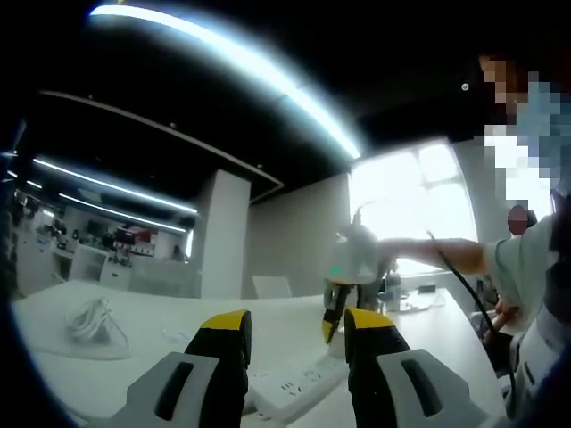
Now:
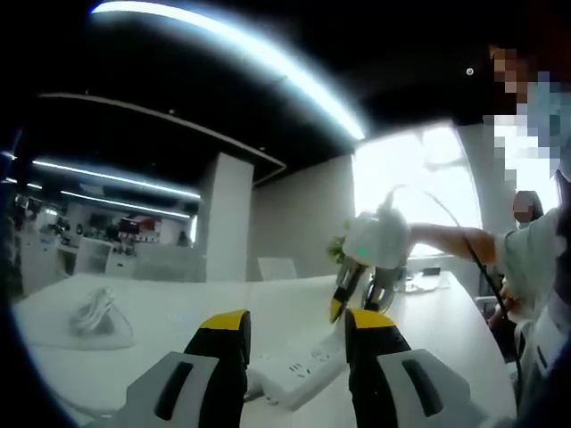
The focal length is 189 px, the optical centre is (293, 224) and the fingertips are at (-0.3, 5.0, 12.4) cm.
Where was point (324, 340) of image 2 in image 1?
[318, 360]
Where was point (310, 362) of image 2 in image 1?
[301, 381]
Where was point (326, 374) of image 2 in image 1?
[318, 392]
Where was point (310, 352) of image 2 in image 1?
[302, 372]
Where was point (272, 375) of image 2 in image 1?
[265, 393]
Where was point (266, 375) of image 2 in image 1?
[259, 393]
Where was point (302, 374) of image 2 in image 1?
[294, 392]
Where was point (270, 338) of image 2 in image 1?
[264, 357]
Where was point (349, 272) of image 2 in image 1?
[334, 293]
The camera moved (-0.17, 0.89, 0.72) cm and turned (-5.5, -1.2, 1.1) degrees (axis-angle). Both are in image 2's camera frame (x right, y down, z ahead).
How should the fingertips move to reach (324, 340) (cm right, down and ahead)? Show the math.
In image 1: (318, 360)
Lens distortion: too large to triangulate
Depth by eye ≈ 25.6 cm
Right of the camera ≈ 4.9 cm
Down from the camera ≈ 18.2 cm
Offset = (right, down, depth) − fingertips = (4.9, 18.2, 25.6) − (-0.3, 5.0, 12.4) = (5.2, 13.2, 13.2) cm
Between the fingers? no
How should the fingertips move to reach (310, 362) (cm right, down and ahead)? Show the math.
In image 1: (301, 381)
Lens distortion: too large to triangulate
Depth by eye ≈ 19.1 cm
Right of the camera ≈ 2.1 cm
Down from the camera ≈ 17.3 cm
Offset = (right, down, depth) − fingertips = (2.1, 17.3, 19.1) − (-0.3, 5.0, 12.4) = (2.4, 12.3, 6.7) cm
Between the fingers? no
